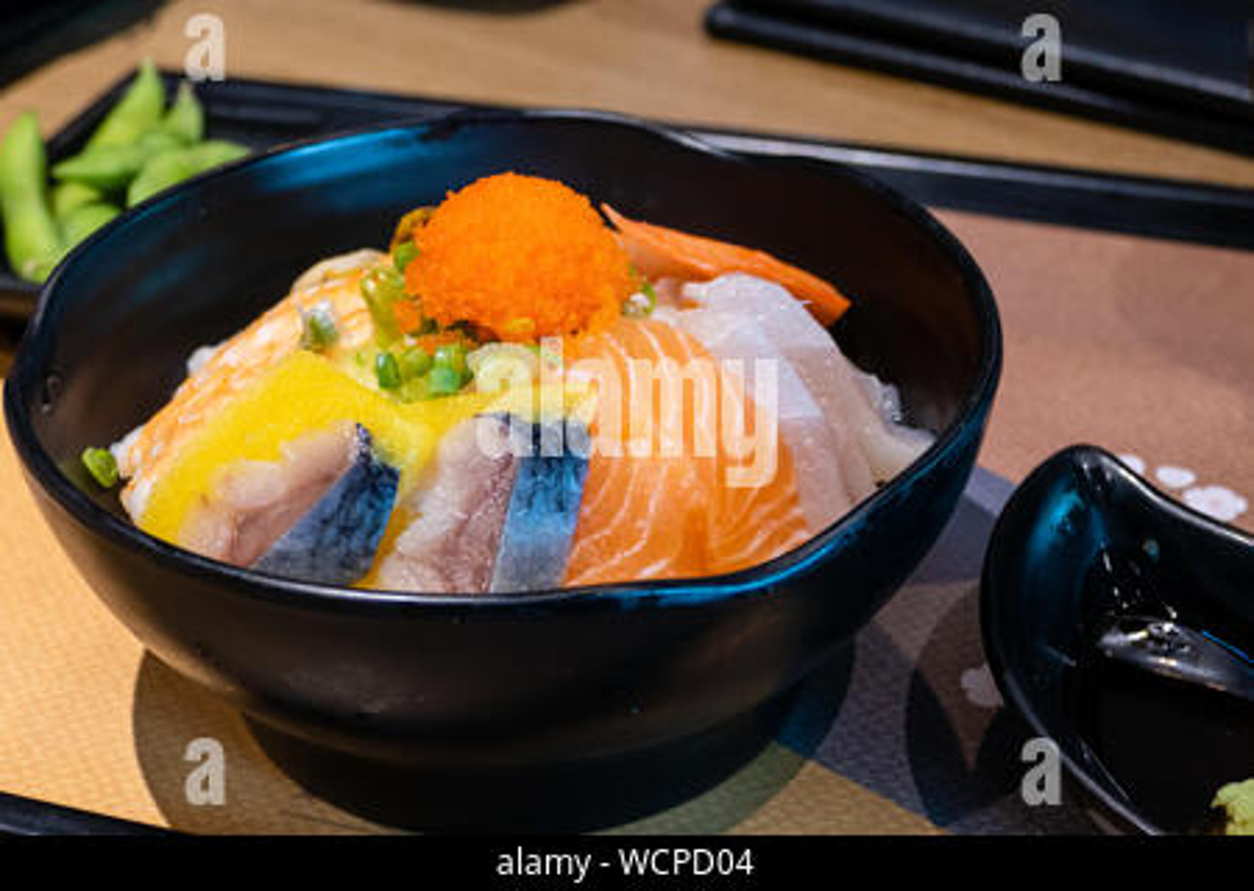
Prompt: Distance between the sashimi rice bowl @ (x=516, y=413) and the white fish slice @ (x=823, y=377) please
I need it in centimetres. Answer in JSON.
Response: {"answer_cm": 5.8}

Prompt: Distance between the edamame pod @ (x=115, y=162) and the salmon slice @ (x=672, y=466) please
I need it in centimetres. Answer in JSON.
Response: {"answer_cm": 21.0}

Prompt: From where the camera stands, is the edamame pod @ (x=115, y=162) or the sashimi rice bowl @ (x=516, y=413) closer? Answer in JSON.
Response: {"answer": "sashimi rice bowl"}

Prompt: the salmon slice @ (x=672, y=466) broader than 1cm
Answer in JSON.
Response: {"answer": true}

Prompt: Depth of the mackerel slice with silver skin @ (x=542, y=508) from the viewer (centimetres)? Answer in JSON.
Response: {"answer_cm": 27.0}

